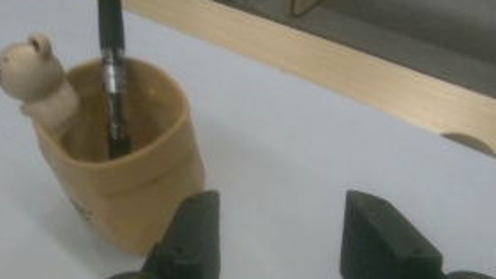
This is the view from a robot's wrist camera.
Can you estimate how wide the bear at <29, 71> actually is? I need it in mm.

22 millimeters.

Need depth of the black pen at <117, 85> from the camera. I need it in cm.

19.5 centimeters.

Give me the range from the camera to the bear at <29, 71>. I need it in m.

0.158 meters.

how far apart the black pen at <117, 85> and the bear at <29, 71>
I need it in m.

0.044 meters.

